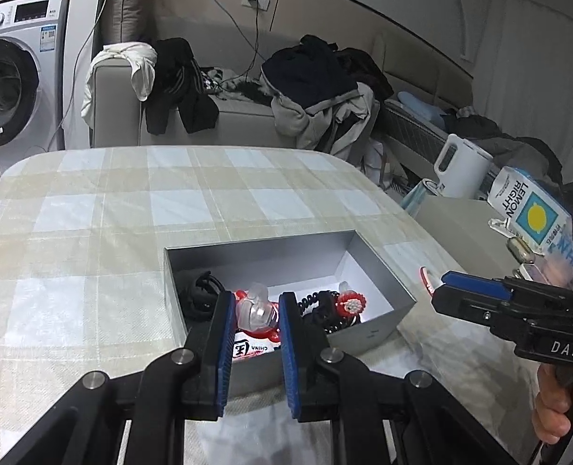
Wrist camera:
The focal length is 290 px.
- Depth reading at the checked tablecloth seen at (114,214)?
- Around 29.8 cm.
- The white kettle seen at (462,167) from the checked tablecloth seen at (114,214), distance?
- Around 100.7 cm.
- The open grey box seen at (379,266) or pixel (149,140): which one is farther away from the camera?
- Pixel (149,140).
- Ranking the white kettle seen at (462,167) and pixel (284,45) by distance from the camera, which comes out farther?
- Pixel (284,45).
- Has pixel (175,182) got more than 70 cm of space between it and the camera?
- No.
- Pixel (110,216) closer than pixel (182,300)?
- No.
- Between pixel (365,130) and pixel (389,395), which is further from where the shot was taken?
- Pixel (365,130).
